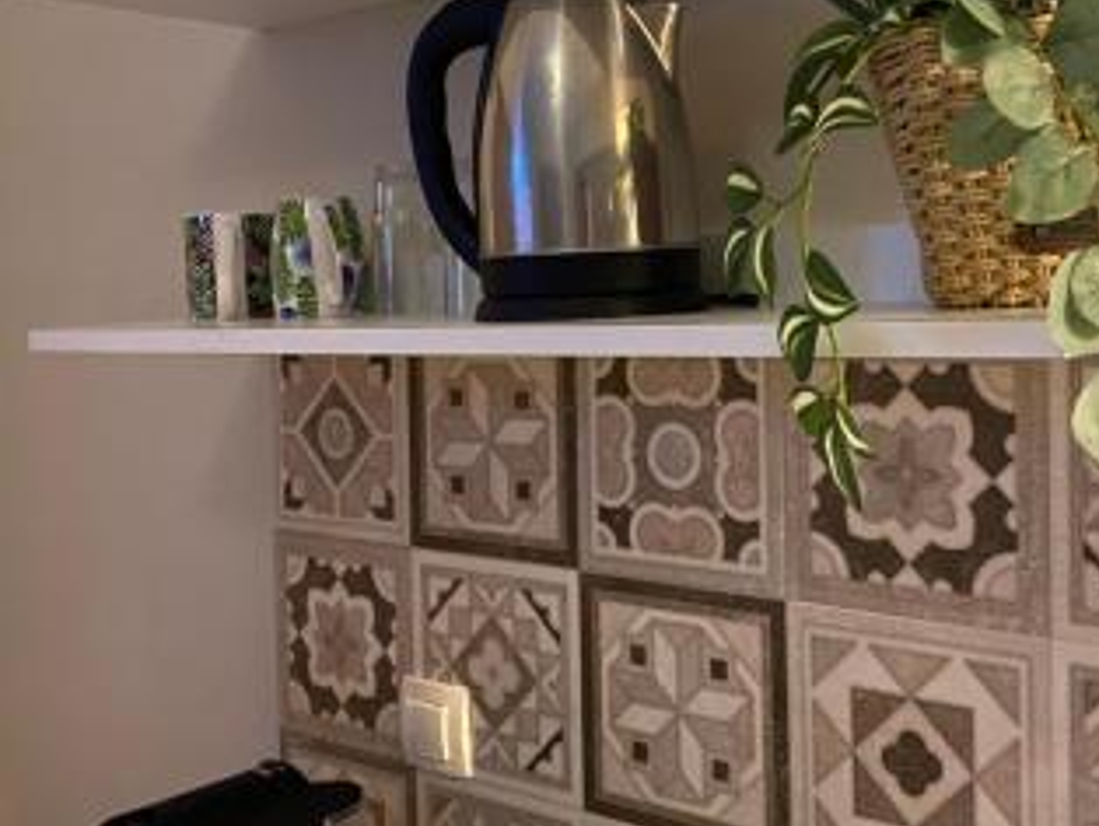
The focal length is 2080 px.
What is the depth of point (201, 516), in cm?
206.1
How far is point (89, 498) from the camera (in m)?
2.204
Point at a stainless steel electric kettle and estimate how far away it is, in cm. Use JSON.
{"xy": [565, 148], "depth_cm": 146.6}
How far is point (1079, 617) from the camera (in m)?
1.443
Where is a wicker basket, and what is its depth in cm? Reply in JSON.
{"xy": [957, 194], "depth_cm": 130.8}
